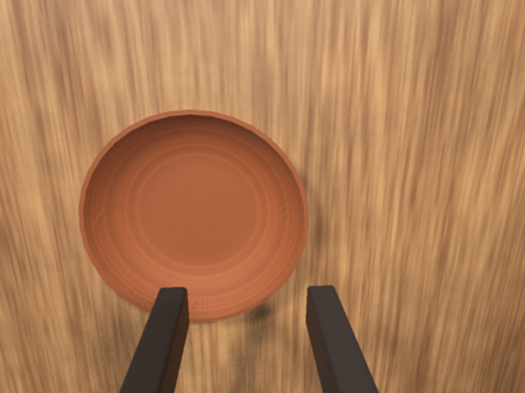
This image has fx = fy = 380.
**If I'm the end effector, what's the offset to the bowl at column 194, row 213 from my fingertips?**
left: 0.038 m, then up: 0.014 m, then forward: 0.095 m

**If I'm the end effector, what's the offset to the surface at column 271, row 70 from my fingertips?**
right: 0.017 m, then up: 0.114 m, then forward: 0.101 m

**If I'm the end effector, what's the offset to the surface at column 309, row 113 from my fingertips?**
right: 0.044 m, then up: 0.086 m, then forward: 0.101 m

